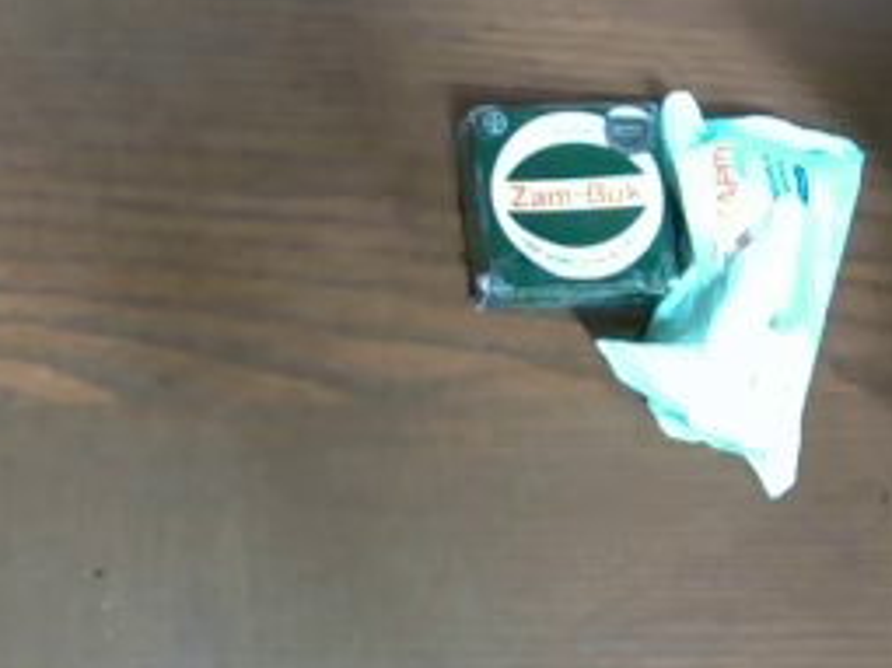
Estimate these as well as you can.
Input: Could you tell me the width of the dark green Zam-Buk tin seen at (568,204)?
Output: 65 mm
